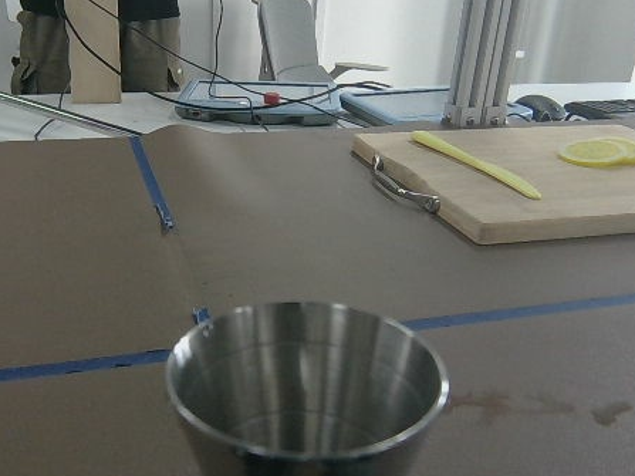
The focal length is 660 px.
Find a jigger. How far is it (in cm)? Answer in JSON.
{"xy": [306, 402], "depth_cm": 19.3}
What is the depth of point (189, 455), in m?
0.27
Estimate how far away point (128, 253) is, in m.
0.45
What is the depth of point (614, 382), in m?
0.33
